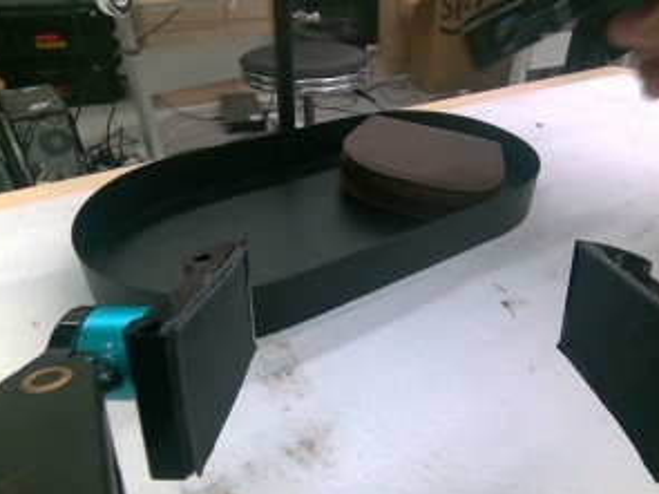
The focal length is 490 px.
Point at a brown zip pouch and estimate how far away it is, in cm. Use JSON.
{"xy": [423, 171], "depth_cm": 31.2}
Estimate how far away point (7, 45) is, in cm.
206.9
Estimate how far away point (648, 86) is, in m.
0.293
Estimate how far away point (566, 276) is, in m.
0.272
